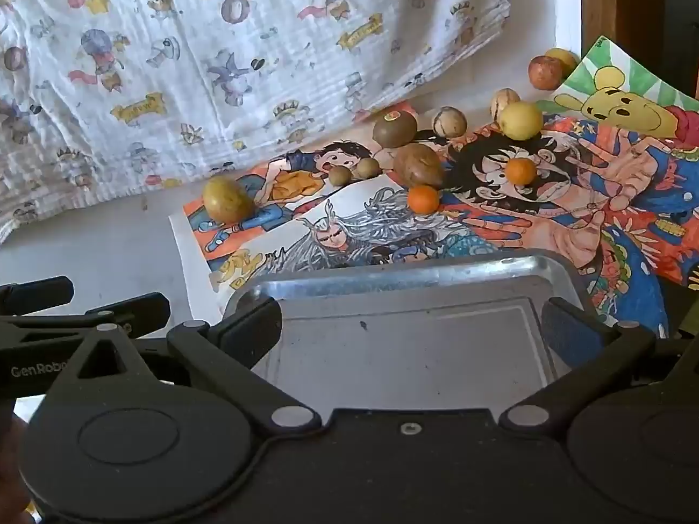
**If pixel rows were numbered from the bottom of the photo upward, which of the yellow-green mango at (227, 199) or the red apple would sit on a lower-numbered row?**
the yellow-green mango

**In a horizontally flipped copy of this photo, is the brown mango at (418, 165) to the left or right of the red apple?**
right

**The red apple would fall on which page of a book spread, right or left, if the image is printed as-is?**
right

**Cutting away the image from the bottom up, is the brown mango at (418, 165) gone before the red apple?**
yes

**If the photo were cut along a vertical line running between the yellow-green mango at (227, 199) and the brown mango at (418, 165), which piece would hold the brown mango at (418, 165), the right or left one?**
right

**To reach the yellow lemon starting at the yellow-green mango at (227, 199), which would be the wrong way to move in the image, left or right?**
left

